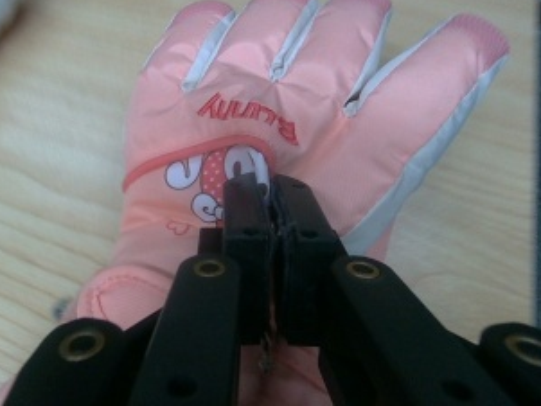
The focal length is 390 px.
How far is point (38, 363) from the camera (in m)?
0.052
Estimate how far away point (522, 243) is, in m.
0.153
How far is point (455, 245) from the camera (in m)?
0.151
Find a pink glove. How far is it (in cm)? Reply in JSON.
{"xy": [268, 97], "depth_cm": 13.1}
